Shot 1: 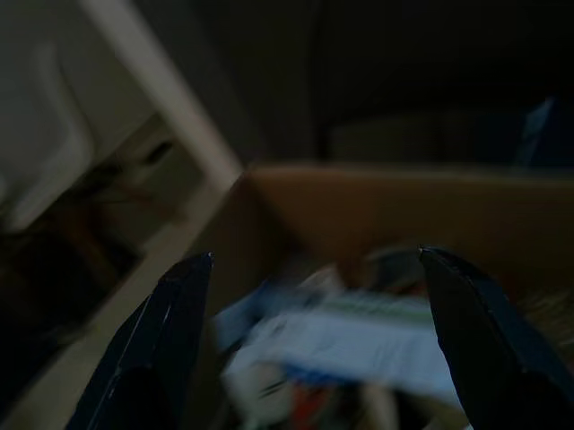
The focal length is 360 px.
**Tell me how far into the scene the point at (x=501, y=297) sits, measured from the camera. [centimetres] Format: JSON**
{"estimate_cm": 8.0}

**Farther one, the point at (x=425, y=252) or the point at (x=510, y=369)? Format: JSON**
{"estimate": "point at (x=425, y=252)"}

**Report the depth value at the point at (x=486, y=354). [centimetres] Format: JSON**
{"estimate_cm": 7.5}

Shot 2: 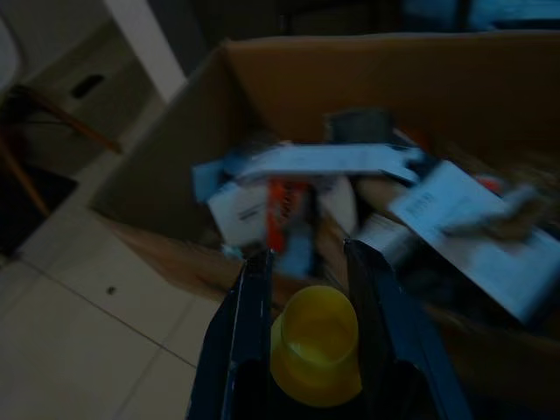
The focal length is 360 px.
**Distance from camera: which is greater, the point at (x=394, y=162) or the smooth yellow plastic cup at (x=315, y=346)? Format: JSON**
{"estimate": "point at (x=394, y=162)"}

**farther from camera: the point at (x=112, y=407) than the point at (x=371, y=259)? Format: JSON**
{"estimate": true}

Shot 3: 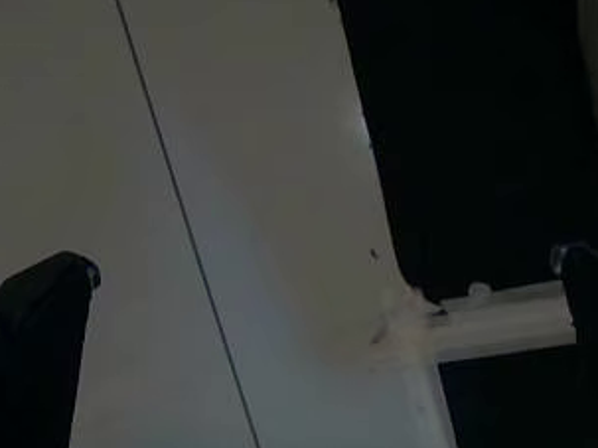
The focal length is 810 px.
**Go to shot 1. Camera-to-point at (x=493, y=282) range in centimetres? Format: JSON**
{"estimate_cm": 8.4}

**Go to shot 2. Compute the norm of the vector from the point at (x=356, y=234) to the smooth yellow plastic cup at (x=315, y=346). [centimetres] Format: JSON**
{"estimate_cm": 18.8}

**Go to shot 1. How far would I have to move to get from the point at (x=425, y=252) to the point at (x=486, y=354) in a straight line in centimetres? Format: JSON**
{"estimate_cm": 3.6}

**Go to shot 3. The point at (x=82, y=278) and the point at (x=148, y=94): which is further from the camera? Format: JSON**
{"estimate": "point at (x=148, y=94)"}

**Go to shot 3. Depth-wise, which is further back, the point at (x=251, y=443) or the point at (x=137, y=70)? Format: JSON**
{"estimate": "point at (x=251, y=443)"}

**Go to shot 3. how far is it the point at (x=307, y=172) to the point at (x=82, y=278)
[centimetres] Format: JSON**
{"estimate_cm": 51.7}

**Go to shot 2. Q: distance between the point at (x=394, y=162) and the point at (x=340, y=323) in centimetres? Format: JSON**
{"estimate_cm": 20.9}

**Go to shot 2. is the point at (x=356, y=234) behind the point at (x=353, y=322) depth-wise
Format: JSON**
{"estimate": true}

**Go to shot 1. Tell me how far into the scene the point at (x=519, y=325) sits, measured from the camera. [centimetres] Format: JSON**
{"estimate_cm": 7.3}

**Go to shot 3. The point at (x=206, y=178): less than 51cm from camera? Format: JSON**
{"estimate": false}

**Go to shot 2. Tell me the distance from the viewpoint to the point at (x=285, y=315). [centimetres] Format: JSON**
{"estimate_cm": 10.0}

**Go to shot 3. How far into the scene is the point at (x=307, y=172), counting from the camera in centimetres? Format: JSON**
{"estimate_cm": 62.0}

